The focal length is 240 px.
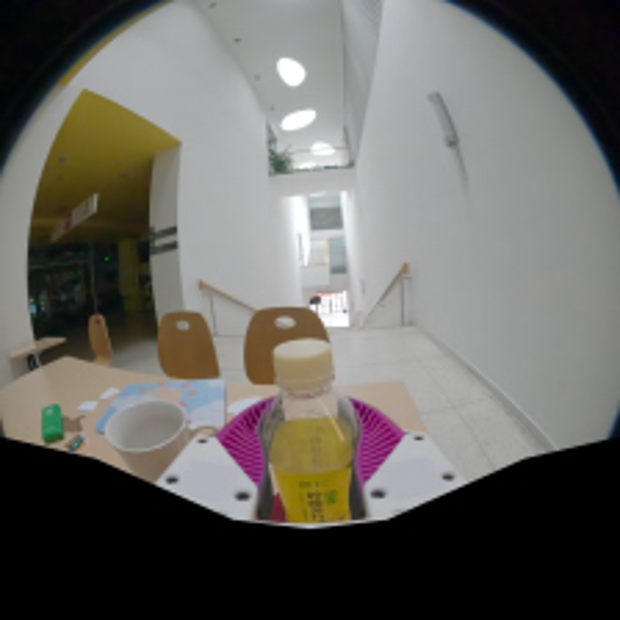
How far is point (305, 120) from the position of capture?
16.866ft

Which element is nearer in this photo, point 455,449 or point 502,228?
point 455,449

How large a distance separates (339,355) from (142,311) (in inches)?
208.52

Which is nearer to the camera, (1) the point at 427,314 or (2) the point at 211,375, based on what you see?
(2) the point at 211,375

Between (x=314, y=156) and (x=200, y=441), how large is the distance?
269.32 inches

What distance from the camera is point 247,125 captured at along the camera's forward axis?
4.293 m

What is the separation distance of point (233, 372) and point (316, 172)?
502.7cm

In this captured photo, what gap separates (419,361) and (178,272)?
10.843ft

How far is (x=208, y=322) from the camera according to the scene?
3747mm

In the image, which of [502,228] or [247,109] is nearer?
[502,228]

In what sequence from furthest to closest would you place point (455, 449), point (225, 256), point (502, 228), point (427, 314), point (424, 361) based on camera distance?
point (225, 256)
point (427, 314)
point (424, 361)
point (502, 228)
point (455, 449)

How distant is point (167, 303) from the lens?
127.50 inches

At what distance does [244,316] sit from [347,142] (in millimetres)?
5184

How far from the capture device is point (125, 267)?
16.201 ft

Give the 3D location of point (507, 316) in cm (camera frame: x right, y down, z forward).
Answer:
(131.1, 5.2, 119.9)

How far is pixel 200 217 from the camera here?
3423 millimetres

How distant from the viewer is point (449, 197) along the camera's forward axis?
175.3 centimetres

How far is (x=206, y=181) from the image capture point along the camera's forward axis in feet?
11.224

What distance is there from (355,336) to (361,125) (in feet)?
15.771

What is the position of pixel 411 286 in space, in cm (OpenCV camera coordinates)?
(144.9, -32.6, 327.5)

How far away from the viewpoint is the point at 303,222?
552.7 cm

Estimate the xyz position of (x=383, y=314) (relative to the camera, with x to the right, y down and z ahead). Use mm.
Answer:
(1409, 97, 4543)

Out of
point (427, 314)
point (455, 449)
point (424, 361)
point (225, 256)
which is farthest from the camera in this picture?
point (225, 256)
